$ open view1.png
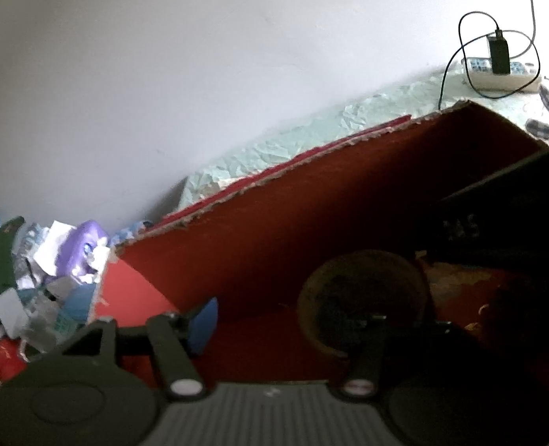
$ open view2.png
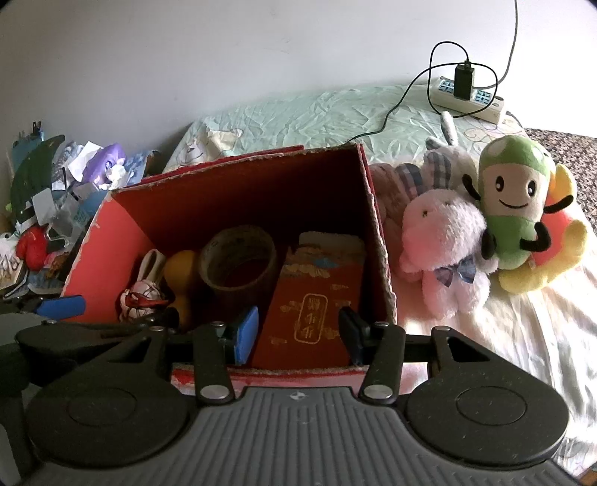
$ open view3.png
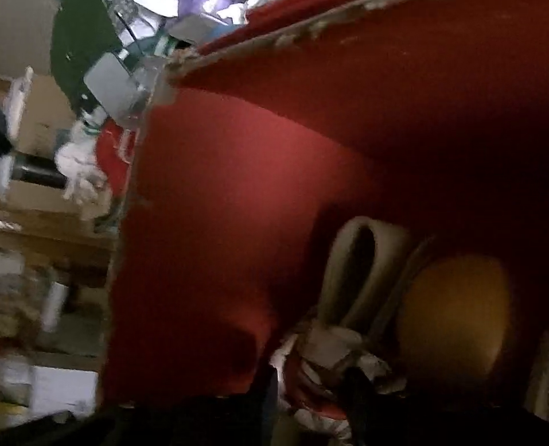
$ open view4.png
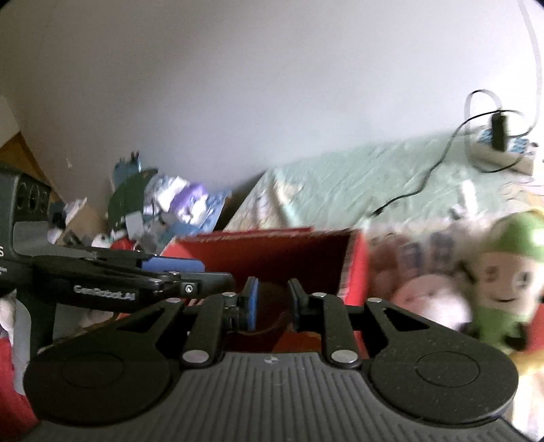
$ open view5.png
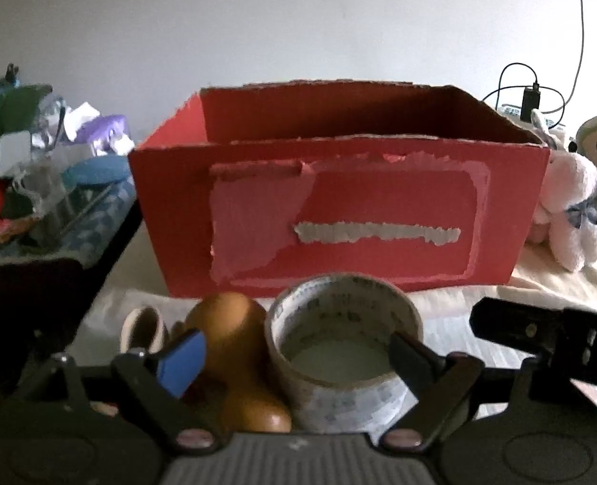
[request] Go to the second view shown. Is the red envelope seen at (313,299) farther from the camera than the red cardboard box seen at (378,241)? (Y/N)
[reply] Y
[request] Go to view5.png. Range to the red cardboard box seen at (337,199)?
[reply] About 8.8 in.
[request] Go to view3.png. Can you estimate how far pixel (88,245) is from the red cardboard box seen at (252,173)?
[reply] That's roughly 96.5 in.
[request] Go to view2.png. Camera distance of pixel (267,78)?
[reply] I'd say 23.0 in.
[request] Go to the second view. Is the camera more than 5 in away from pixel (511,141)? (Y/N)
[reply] Y
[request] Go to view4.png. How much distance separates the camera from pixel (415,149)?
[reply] It's about 21.4 in away.
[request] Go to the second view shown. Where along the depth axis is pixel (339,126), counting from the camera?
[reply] Roughly 19.7 in from the viewpoint.
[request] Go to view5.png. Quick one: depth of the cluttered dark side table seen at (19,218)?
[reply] 17.4 in, roughly.
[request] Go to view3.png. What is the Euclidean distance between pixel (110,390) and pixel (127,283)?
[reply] 1.6 in or so.
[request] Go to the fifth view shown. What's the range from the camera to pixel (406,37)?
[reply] About 25.4 in from the camera.
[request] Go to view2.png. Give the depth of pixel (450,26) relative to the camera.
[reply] Approximately 16.8 in.
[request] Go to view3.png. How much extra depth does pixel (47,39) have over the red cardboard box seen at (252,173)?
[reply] Looks like 40.0 in.
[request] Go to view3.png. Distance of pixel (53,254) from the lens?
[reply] Somewhere near 88.8 in.
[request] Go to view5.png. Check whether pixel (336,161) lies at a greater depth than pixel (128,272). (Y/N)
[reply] N
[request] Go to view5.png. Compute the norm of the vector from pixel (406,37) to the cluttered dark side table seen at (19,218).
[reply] That's roughly 32.1 in.
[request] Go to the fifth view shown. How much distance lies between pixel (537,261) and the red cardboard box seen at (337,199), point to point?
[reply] That's roughly 9.0 in.
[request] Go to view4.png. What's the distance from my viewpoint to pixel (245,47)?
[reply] The depth is 21.7 in.
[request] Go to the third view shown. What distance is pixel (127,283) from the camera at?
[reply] It's 5.7 in away.
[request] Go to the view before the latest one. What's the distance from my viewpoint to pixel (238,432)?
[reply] I'd say 1.3 in.
